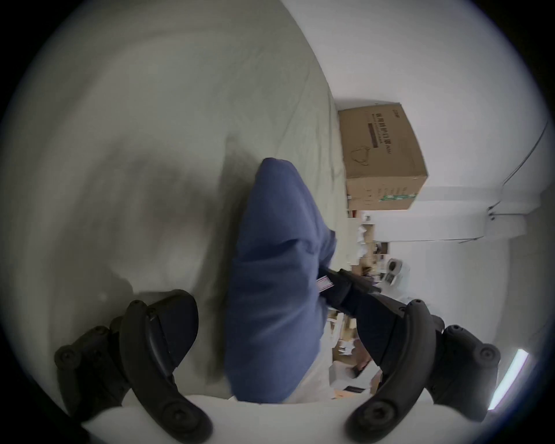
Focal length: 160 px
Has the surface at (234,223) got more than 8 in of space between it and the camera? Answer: No
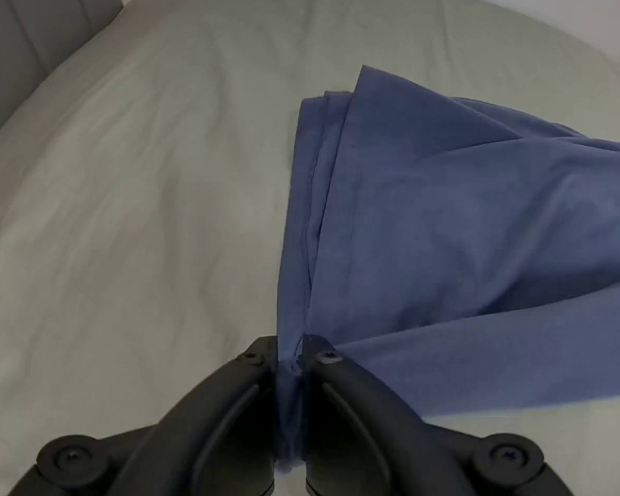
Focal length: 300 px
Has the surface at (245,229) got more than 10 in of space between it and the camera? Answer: No
